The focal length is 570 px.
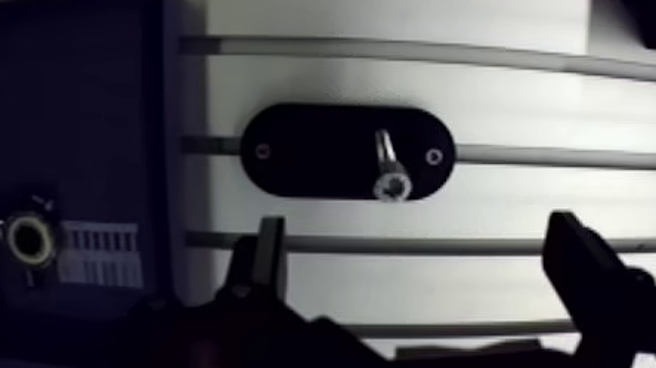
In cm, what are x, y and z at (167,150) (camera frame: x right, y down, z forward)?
(-7.4, -1.5, 25.4)

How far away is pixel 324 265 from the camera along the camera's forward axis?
29.6 centimetres

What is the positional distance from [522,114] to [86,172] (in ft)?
0.746

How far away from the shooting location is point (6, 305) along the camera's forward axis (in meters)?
0.287

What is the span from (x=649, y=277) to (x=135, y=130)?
23.6 cm

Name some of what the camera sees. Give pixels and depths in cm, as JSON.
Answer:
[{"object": "bolt", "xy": [387, 166], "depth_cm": 23.2}]

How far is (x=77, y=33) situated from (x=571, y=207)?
276 millimetres

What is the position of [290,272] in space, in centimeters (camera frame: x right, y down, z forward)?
(-2.0, 4.7, 29.6)

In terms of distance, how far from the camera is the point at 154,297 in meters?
0.291

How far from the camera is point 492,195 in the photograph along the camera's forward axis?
289 millimetres

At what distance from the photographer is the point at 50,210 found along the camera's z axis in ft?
0.898

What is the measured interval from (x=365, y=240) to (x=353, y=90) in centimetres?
7.8

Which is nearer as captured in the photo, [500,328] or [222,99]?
[222,99]

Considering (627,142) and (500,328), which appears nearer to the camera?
(627,142)

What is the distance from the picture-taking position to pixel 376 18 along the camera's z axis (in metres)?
0.267

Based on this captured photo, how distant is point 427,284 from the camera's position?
30.0cm

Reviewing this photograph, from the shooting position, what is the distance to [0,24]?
0.840 feet
